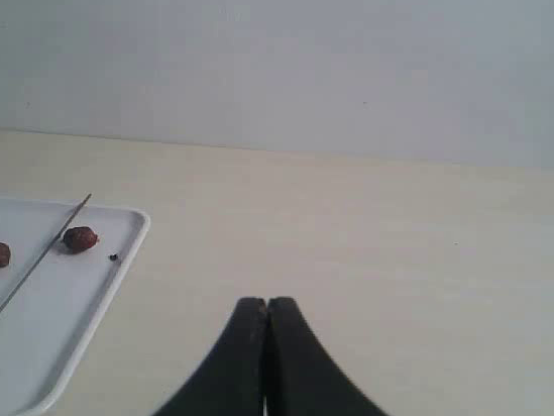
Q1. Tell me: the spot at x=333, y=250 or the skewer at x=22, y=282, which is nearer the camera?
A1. the skewer at x=22, y=282

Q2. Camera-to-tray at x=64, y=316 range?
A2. 0.397 meters

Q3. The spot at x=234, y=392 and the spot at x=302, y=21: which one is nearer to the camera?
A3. the spot at x=234, y=392

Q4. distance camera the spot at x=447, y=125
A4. 0.656 meters

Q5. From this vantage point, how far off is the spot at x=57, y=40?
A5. 0.637 meters

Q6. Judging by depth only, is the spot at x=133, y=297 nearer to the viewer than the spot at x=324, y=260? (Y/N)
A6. Y

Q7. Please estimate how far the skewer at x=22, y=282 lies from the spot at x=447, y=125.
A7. 0.525 meters

